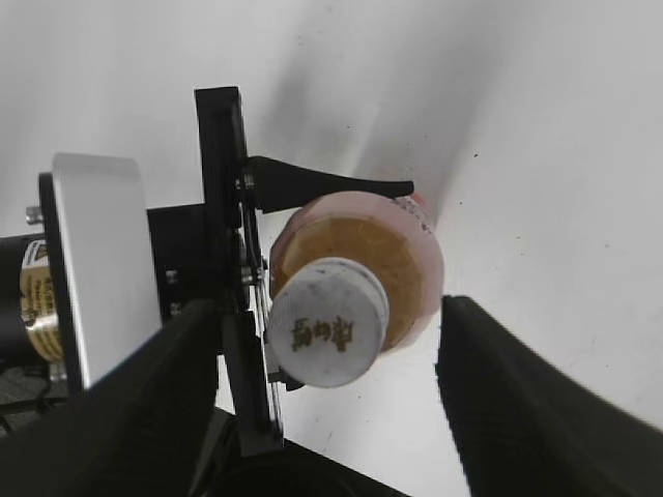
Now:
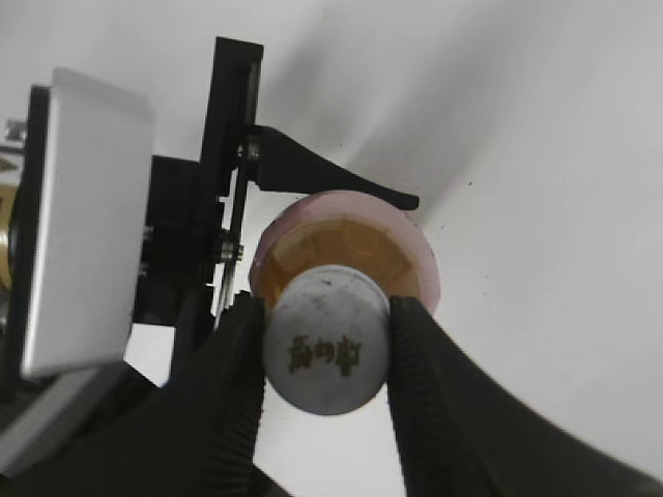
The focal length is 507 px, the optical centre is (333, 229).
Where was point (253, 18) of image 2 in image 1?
[236, 65]
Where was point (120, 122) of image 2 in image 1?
[112, 185]
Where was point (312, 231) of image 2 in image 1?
[302, 232]
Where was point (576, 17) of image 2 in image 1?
out of view
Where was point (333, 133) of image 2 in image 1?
[334, 144]
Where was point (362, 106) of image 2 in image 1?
[353, 112]
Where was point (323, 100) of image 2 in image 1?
[318, 118]
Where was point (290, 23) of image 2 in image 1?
[269, 59]
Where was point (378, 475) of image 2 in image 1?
hidden
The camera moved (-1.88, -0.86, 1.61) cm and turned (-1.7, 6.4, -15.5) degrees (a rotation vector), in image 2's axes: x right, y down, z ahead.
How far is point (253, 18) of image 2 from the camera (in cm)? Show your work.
In image 1: (236, 65)
Lens distortion: small
Corrected for the turn = (236, 65) rotated by (1.7, -6.4, 15.5) degrees = (227, 16)
Disparity in x = 227 − 253 = -26 px
Pixels from centre = 227 − 333 = -106 px
Depth = (focal length × move right − pixels from centre × move ahead) ÷ disparity = (507 × (-1.88) − (-106) × 1.61) ÷ (-26) = (-953.16 − (-170.66)) ÷ (-26) = -782.5 ÷ (-26) = 30.1 cm
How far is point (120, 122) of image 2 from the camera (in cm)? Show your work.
In image 1: (112, 185)
Lens distortion: small
Corrected for the turn = (112, 185) rotated by (1.7, -6.4, 15.5) degrees = (64, 98)
Disparity in x = 64 − 120 = -56 px
Pixels from centre = 64 − 333 = -269 px
Depth = (focal length × move right − pixels from centre × move ahead) ÷ disparity = (507 × (-1.88) − (-269) × 1.61) ÷ (-56) = (-953.16 − (-433.09)) ÷ (-56) = -520.07 ÷ (-56) = 9.3 cm
